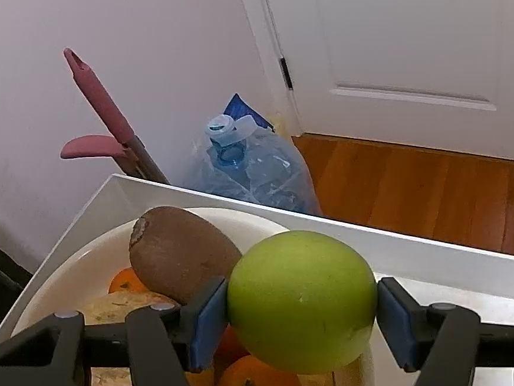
> Okay, so there's the kiwi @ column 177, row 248. Is the green apple farther from the camera than that, or closer?
Closer.
> Is the green apple wider than a width of 100 mm? Return a boolean.
False
> Answer right or left: where is the kiwi relative to the green apple in the photo?
Left.
